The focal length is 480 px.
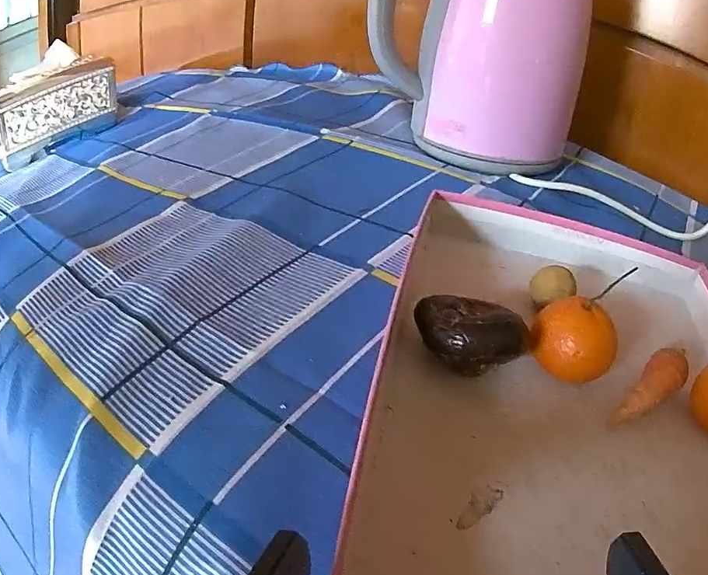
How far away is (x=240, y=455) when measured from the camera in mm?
173

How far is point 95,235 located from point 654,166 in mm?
564

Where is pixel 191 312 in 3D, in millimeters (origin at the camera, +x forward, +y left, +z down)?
(242, 86, 9)

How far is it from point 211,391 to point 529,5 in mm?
356

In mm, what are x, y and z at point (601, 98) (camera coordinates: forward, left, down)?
(481, -271, -242)

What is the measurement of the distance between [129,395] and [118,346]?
1.35 inches

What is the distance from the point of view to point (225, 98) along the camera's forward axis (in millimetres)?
608

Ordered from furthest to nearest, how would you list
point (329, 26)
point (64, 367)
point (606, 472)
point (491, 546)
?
point (329, 26) > point (64, 367) > point (606, 472) > point (491, 546)

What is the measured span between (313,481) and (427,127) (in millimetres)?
340

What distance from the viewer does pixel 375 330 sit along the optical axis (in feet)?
0.764

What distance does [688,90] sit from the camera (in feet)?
1.343

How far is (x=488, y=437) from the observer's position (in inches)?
7.05

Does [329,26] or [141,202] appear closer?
[141,202]

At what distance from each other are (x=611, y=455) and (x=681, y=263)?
16.8cm

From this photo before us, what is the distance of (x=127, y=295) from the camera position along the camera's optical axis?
254 millimetres

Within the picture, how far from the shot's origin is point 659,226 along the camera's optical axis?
0.357 meters

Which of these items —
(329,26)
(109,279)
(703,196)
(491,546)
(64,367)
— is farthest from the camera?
(329,26)

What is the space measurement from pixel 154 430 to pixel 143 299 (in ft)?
0.297

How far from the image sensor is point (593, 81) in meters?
0.478

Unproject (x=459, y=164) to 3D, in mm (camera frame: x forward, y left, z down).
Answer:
(407, -88, -112)

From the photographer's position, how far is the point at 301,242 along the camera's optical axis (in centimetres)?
30.1

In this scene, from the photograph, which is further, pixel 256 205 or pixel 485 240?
pixel 256 205
